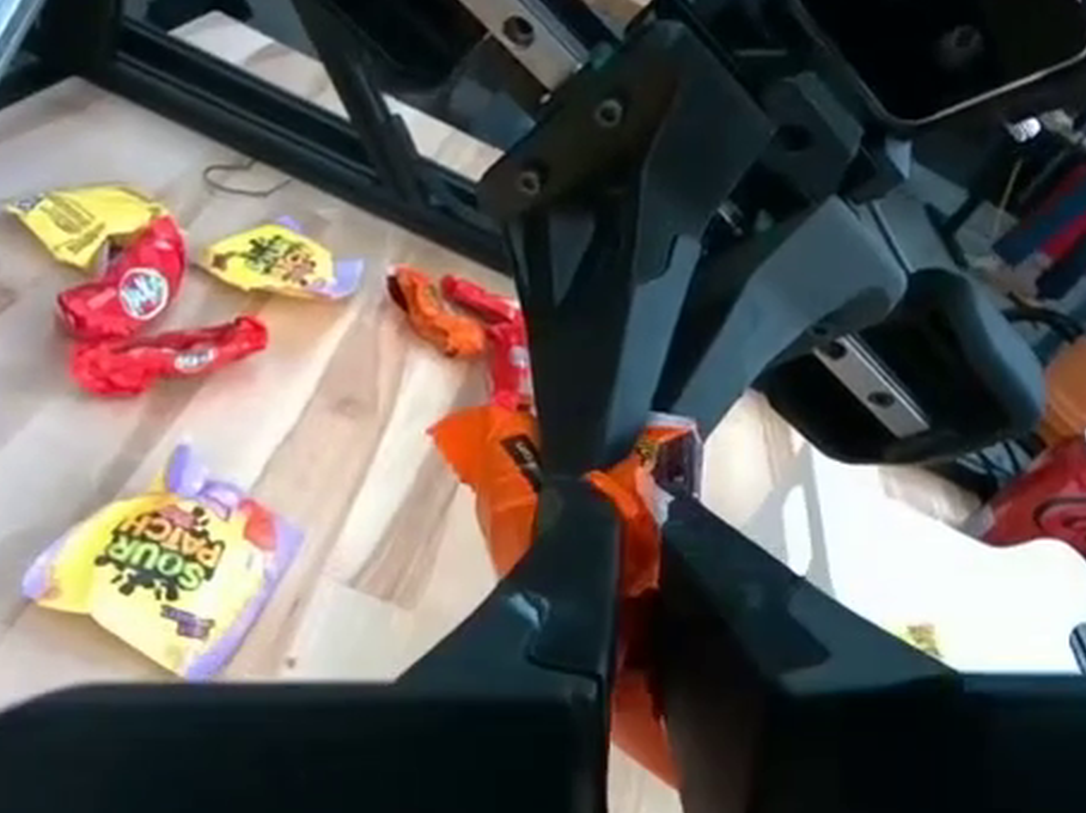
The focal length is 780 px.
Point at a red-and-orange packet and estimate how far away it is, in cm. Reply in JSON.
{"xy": [489, 433], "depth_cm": 13.5}
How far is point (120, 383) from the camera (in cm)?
33.7
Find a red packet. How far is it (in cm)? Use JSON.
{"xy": [118, 364], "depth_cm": 33.7}
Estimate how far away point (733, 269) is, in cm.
14.8
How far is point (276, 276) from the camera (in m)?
0.428
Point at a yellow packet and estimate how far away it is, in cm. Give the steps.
Position in the image: (171, 565)
Edge pixels: (97, 514), (248, 628)
Size in the image = sqrt((248 - 97)**2 + (628 - 514)**2) = 189 px
Actual size ~ 6.9 cm
Depth = focal length * actual size / size in the image = 780 * 6.9 / 189 = 28.5 cm
